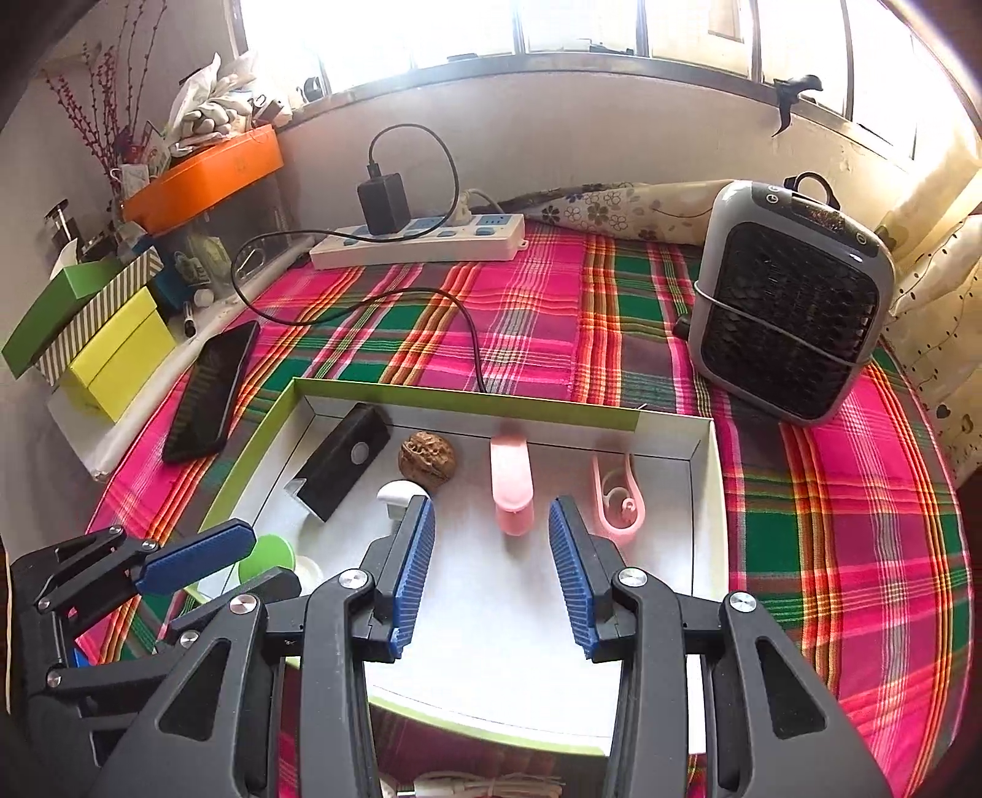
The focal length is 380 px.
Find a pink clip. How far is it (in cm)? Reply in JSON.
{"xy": [512, 485], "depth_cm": 16.2}
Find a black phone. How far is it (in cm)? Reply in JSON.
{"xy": [213, 393], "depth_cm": 26.2}
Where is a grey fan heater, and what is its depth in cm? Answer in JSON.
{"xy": [790, 302], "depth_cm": 14.4}
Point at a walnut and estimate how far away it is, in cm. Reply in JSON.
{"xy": [427, 460], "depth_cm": 17.9}
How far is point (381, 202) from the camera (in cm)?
35.4
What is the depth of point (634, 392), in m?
0.221
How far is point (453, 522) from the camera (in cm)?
18.0
